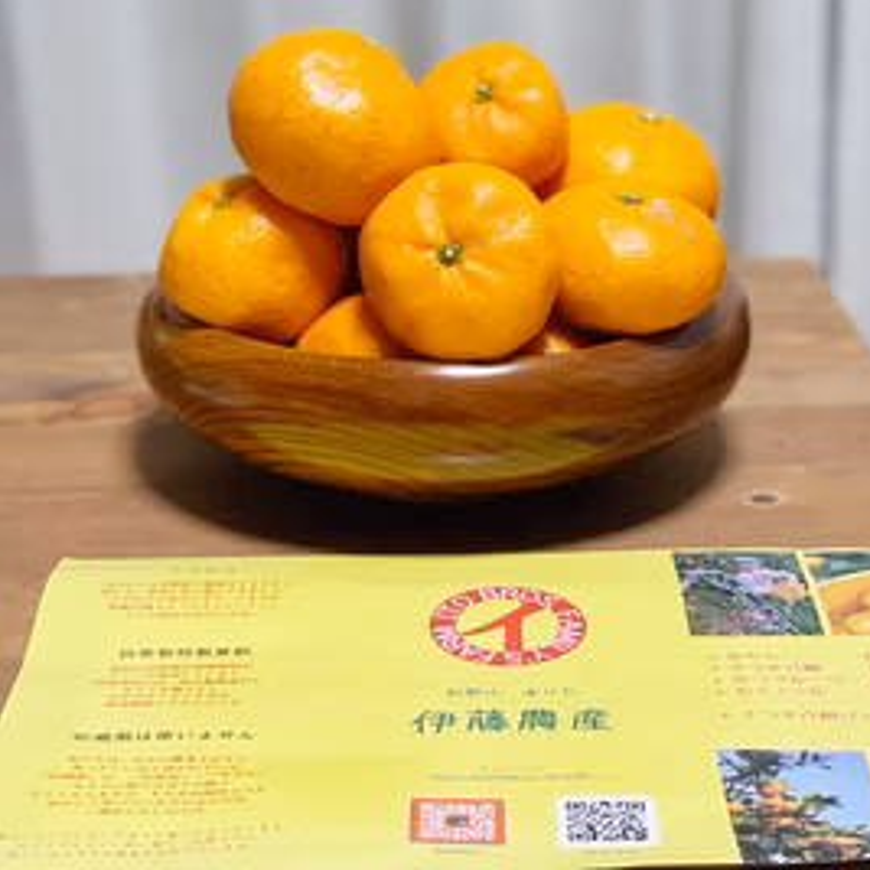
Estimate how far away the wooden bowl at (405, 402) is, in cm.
92.2
